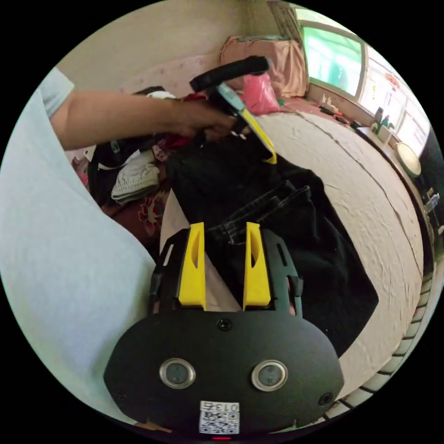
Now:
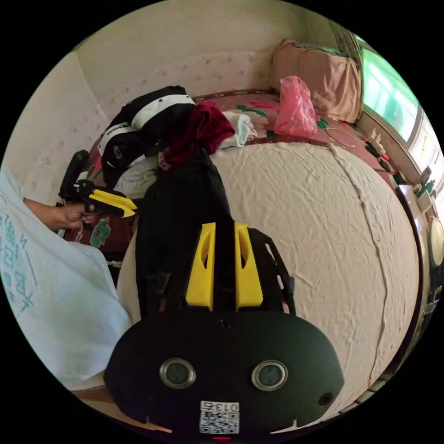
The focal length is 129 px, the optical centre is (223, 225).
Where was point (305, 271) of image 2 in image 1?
[329, 181]
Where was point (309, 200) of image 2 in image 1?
[303, 143]
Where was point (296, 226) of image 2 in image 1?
[305, 157]
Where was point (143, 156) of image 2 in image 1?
[137, 152]
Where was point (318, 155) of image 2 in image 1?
[292, 119]
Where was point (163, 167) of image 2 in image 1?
[160, 159]
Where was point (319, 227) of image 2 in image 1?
[319, 156]
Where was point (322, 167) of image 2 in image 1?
[299, 125]
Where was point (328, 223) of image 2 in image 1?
[323, 153]
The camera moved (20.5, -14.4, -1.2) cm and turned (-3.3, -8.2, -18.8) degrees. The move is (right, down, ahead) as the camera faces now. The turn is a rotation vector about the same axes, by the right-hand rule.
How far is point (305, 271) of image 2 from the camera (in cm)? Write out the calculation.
Match in image 1: (329, 181)
Lens distortion: too large to triangulate
Depth by eye: about 26.7 cm
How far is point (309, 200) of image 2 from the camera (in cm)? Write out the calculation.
Match in image 1: (303, 143)
Lens distortion: too large to triangulate
Depth by eye: about 33.7 cm
